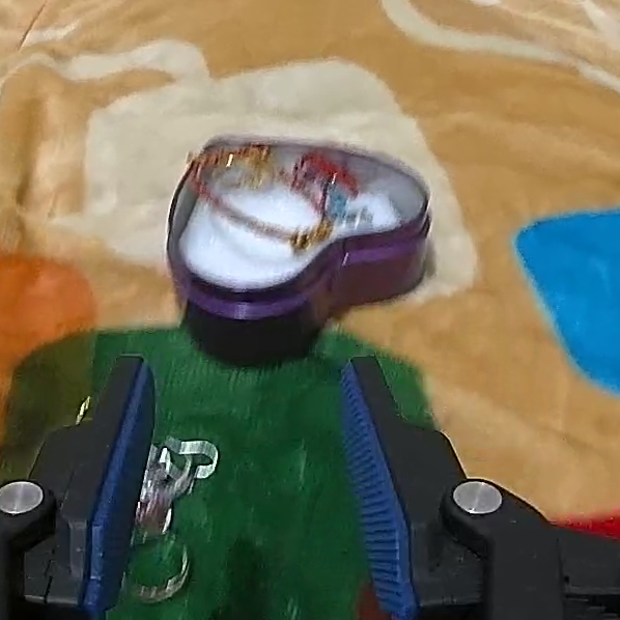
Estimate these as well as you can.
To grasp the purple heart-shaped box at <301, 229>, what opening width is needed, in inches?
around 3.9 inches
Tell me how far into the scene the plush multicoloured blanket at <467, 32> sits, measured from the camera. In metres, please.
around 0.356 metres
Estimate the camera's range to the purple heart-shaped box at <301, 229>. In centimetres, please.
around 24.4 centimetres
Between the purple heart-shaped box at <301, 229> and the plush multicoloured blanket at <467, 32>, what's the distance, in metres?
around 0.197 metres
